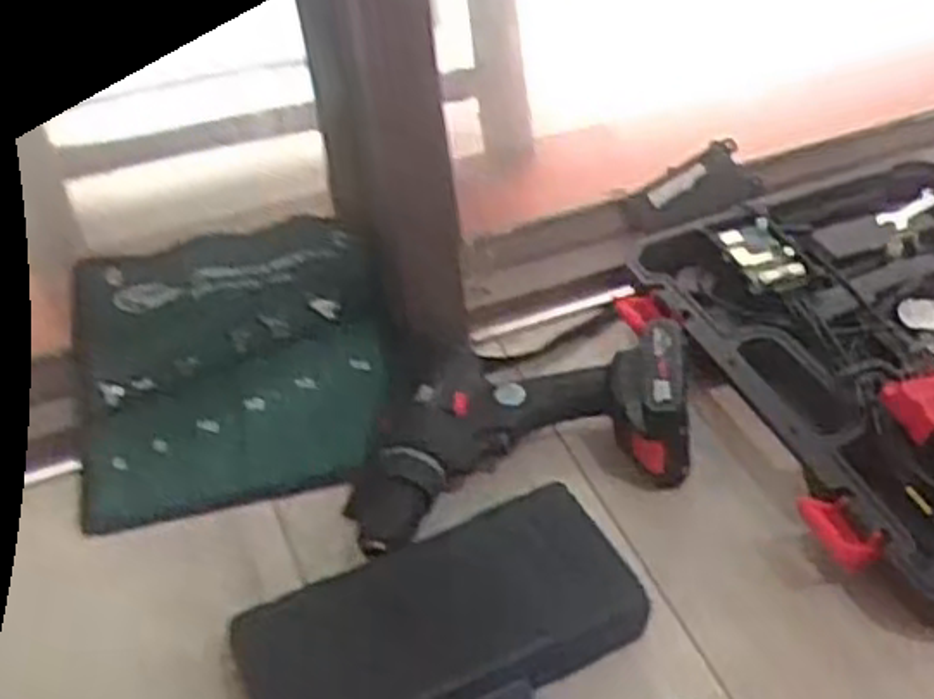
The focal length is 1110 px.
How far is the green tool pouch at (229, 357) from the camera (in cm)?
77.4
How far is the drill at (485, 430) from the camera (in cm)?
76.6
